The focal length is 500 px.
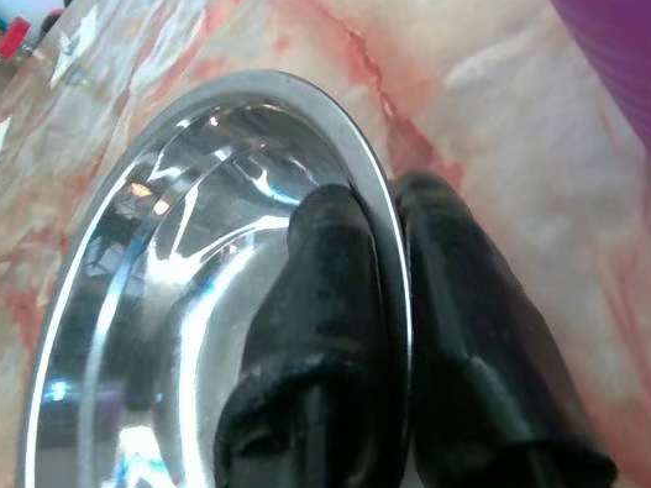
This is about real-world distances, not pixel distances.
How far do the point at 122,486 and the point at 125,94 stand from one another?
30.6 cm

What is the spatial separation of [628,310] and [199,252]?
136mm

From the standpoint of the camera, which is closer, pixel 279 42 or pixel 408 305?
pixel 408 305

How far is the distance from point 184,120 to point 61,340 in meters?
0.09

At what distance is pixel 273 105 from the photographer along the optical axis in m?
0.14

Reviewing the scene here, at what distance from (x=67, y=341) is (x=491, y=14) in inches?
7.23

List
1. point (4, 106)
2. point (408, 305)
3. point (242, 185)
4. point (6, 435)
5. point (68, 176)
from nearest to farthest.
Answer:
point (408, 305) → point (242, 185) → point (6, 435) → point (68, 176) → point (4, 106)

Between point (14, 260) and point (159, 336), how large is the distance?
253mm

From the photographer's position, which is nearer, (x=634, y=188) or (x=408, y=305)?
(x=408, y=305)

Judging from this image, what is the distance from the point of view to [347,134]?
0.11 meters

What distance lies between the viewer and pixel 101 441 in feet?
0.56

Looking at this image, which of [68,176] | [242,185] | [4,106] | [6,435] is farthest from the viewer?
[4,106]

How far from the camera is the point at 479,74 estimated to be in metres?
0.15

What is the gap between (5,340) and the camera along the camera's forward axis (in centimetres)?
31.2

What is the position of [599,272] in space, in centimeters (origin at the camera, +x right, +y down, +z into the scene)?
(6.2, 0.6, 10.8)

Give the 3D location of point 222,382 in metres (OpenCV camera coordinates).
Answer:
(-0.034, 0.045, 0.163)

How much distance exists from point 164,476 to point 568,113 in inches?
6.50

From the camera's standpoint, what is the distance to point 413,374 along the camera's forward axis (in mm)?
72

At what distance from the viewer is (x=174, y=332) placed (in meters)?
0.18

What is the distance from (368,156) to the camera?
0.344 feet

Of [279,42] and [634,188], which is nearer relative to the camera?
[634,188]

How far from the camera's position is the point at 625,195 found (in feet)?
0.36

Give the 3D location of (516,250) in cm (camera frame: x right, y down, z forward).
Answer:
(4.9, 0.2, 12.6)
